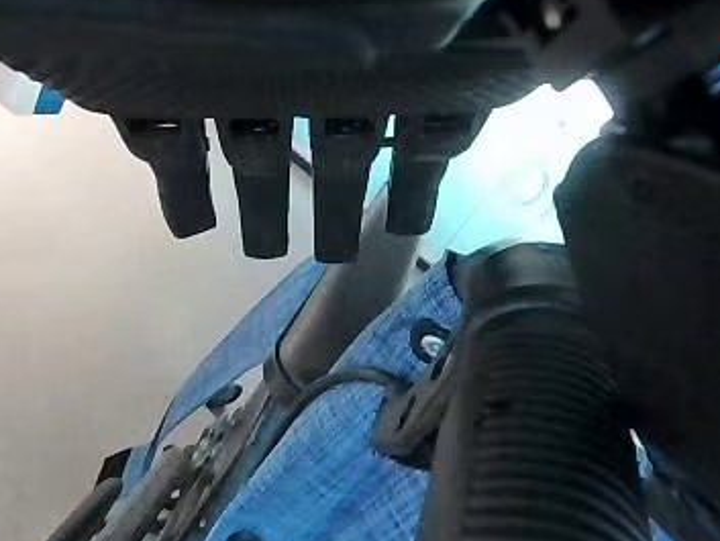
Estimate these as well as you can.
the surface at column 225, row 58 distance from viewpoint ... 7 cm
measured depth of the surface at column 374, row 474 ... 20 cm
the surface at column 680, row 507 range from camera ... 6 cm
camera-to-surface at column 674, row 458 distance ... 6 cm
